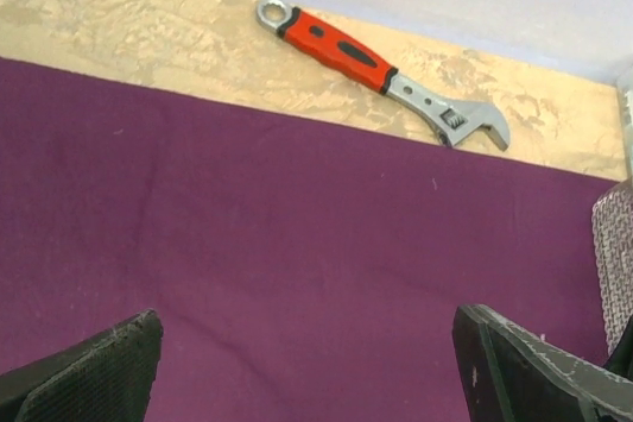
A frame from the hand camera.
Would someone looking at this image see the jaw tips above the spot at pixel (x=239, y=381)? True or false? True.
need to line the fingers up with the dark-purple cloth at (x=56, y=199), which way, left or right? Left, as far as I can tell.
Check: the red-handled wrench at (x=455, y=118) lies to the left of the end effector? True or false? False
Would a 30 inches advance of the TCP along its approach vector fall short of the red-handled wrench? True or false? False
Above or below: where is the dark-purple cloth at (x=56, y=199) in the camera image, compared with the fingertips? In the camera image, the dark-purple cloth at (x=56, y=199) is above the fingertips.
